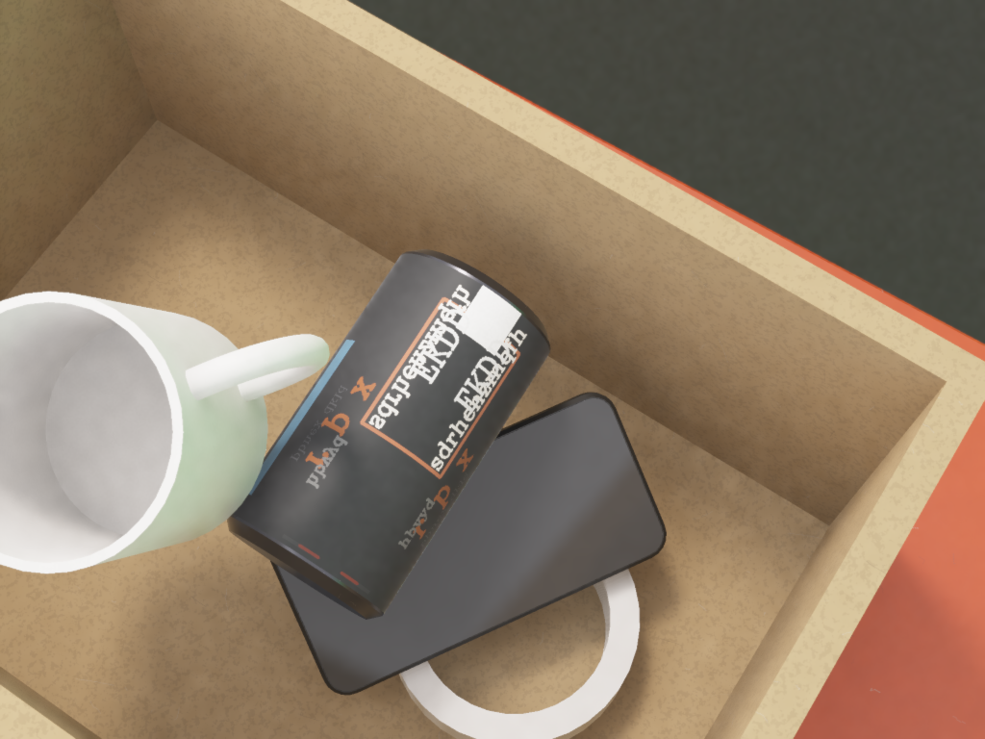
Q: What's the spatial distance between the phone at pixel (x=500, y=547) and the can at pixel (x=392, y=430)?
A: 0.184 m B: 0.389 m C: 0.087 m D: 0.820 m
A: C
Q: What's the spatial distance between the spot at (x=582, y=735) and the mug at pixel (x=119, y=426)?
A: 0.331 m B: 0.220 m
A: B
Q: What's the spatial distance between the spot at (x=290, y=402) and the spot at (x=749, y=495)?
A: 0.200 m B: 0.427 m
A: A
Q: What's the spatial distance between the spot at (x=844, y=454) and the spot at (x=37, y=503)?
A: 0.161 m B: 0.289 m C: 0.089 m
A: B
